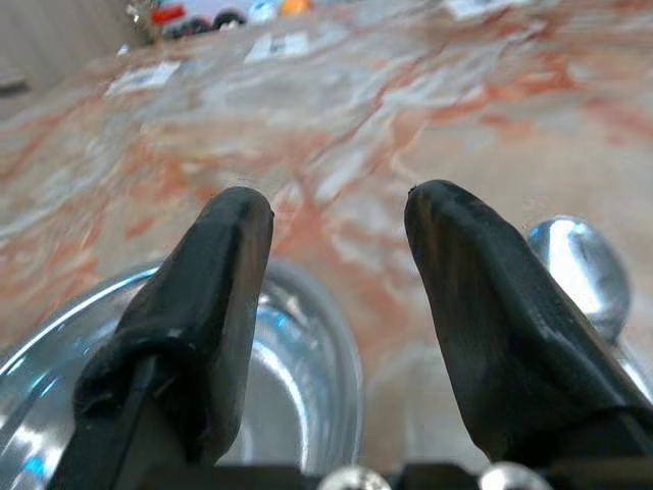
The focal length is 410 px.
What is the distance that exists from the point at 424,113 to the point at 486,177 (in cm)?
10.9

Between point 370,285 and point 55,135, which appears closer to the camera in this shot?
point 370,285

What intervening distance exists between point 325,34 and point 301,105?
0.26 m

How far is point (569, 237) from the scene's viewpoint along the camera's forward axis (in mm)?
180

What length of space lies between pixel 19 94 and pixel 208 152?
0.77 m

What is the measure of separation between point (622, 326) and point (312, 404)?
12.6 cm

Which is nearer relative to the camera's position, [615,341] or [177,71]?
[615,341]

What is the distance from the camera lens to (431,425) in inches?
6.05

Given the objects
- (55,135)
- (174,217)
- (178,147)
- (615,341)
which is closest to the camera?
(615,341)

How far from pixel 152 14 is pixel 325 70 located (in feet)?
3.02

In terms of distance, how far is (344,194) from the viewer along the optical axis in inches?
11.12

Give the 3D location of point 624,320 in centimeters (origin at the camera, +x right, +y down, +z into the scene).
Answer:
(12.0, 3.2, 16.3)

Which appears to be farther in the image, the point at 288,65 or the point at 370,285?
the point at 288,65

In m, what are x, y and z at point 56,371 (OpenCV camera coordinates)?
(-0.113, 0.056, 0.173)

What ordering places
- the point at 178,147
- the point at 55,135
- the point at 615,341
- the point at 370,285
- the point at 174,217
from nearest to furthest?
the point at 615,341, the point at 370,285, the point at 174,217, the point at 178,147, the point at 55,135

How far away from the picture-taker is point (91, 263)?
0.945 feet

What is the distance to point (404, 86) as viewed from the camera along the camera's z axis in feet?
1.32

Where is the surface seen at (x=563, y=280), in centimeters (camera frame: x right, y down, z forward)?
(10.0, 1.7, 17.0)

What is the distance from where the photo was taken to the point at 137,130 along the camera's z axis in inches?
18.66

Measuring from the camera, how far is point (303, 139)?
361 mm

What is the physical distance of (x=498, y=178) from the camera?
0.856ft

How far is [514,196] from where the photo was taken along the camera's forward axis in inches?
9.60

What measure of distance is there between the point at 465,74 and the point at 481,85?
0.110 ft
